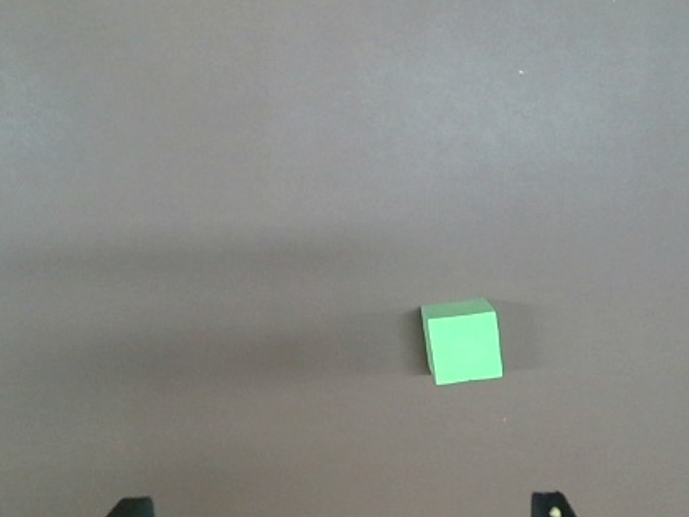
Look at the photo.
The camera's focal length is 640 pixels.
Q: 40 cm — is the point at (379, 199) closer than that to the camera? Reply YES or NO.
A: NO
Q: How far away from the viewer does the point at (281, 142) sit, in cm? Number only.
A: 58.6
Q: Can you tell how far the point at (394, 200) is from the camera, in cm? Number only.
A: 58.6
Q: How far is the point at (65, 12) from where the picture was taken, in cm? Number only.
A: 58.2
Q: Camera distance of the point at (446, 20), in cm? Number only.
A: 56.0
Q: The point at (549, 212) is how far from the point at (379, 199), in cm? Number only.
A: 15.7
